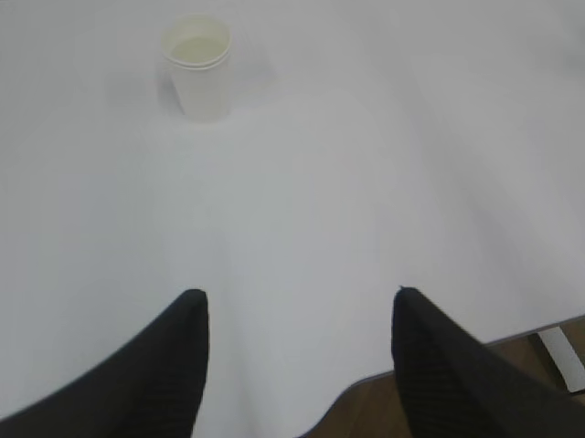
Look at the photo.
I'd like the distance from the camera to the point at column 98, row 353.
a. 81.3 in
b. 13.3 in
c. 24.4 in
d. 44.5 in
Answer:
b
Could you estimate how far the point at column 477, row 180 is from the camera?
a. 27.2 in
b. 17.5 in
Answer:
b
Who is nearer to the camera, the point at column 525, row 191 or the point at column 347, row 358?
a. the point at column 347, row 358
b. the point at column 525, row 191
Answer:
a
what depth is the point at column 480, row 295 at
a. 5.7 in
b. 23.9 in
c. 14.8 in
d. 9.2 in
Answer:
c
Compute the depth of the point at column 139, row 226 in camera coordinates.
a. 26.0 in
b. 9.5 in
c. 15.8 in
Answer:
c
distance camera the point at column 190, row 178
a. 8.8 in
b. 17.0 in
Answer:
b
How far is it from the point at column 347, row 358 over to the point at column 98, row 353?
a. 4.8 in
b. 7.4 in
Answer:
b
